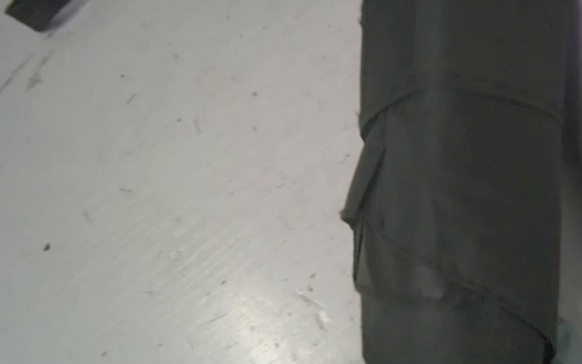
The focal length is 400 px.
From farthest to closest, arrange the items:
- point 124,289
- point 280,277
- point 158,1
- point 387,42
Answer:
1. point 158,1
2. point 124,289
3. point 280,277
4. point 387,42

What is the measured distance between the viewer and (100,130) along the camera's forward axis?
0.183 metres

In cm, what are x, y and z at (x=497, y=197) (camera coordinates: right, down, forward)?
(4.1, 0.2, 7.3)

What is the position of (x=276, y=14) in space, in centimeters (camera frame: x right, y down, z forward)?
(-0.3, -5.9, 16.8)

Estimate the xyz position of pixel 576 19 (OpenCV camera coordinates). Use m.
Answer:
(0.073, -0.040, 0.092)

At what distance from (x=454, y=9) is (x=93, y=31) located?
15.9 centimetres

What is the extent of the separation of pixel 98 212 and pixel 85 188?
11 millimetres

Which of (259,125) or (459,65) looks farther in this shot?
(259,125)

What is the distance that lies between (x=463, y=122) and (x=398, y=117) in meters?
0.015

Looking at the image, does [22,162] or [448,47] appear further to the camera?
[22,162]

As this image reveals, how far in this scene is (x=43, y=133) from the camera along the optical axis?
0.631 ft

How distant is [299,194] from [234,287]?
36 mm

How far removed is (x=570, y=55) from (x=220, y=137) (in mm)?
119

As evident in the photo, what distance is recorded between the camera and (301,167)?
0.147m

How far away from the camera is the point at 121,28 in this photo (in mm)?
194

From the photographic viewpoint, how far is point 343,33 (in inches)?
6.12

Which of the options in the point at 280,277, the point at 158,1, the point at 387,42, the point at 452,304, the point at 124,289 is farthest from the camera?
the point at 158,1

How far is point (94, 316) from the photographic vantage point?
0.160m

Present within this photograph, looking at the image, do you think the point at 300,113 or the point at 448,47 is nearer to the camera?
the point at 448,47

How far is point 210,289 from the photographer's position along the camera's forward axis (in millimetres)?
146

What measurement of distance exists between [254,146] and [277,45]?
0.038 m

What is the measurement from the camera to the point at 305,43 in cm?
16.0

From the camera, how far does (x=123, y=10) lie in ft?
0.644
